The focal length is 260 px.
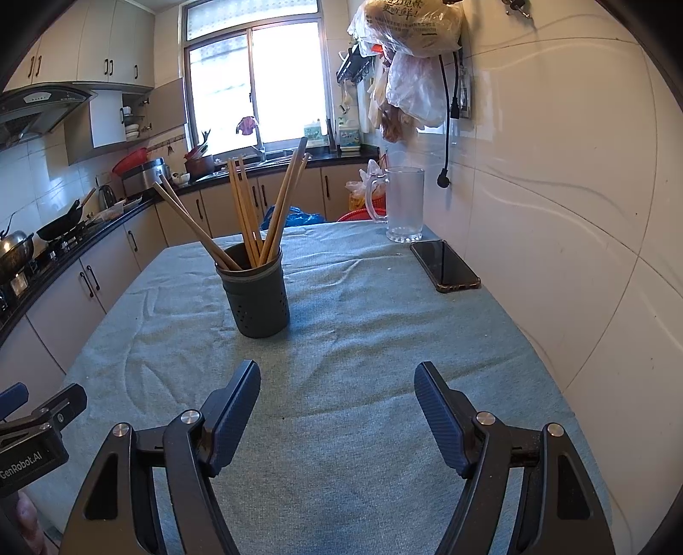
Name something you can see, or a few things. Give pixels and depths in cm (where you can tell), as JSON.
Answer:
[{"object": "clear glass mug", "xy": [401, 205]}, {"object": "black phone", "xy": [444, 265], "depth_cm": 42.2}, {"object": "chopsticks", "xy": [252, 213], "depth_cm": 30.9}]

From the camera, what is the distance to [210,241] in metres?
0.256

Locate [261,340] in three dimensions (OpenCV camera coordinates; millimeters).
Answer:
(-94, 58, 317)

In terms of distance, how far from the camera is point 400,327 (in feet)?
1.049

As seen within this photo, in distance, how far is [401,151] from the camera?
98.5 cm

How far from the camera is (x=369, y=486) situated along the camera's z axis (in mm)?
166

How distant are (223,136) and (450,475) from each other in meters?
2.294

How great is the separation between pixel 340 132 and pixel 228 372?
1.809 m

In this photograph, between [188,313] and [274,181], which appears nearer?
[188,313]

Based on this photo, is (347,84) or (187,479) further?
(347,84)

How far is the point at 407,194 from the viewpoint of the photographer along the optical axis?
47.4 centimetres

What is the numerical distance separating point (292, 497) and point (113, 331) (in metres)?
0.410

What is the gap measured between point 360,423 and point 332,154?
1.680 metres

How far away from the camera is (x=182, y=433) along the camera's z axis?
0.204 ft

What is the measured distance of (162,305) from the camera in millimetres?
392

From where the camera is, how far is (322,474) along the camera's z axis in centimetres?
17.8

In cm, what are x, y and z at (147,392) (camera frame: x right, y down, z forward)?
(-23.0, 11.9, 24.2)

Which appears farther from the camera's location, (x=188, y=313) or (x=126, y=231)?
(x=126, y=231)
